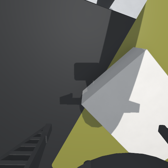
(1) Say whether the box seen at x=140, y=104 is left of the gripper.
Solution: No.
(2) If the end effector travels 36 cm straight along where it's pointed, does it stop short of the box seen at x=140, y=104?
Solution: No.
